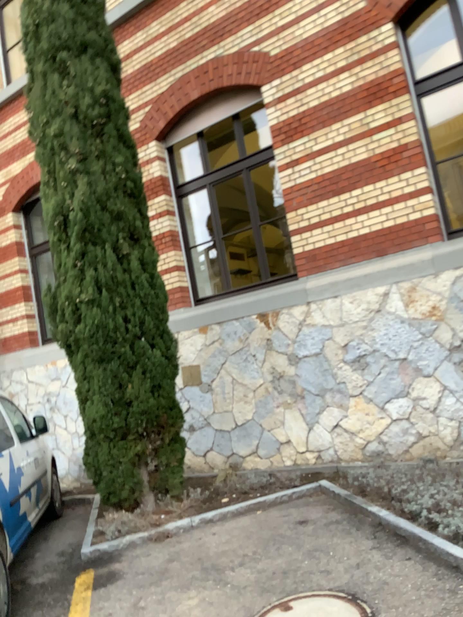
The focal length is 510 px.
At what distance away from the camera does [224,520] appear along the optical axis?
4.65 m

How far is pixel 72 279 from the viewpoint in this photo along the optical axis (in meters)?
4.98

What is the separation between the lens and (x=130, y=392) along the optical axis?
4.91 metres

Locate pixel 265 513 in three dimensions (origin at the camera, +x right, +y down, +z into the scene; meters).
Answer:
(0.32, 1.94, 4.64)

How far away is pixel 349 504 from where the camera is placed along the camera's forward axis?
4.36 meters

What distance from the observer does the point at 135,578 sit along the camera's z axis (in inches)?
149

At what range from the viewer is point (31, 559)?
4438 mm

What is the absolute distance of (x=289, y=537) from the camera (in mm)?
3959

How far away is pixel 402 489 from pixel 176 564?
1.81 meters

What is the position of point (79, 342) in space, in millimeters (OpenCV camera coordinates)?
(-1470, 394, 4941)

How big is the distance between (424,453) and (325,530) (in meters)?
1.18

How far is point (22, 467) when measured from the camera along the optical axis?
4.60 metres

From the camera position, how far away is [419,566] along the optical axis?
305 cm

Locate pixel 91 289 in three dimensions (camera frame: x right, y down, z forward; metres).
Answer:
(-1.36, -0.12, 4.98)
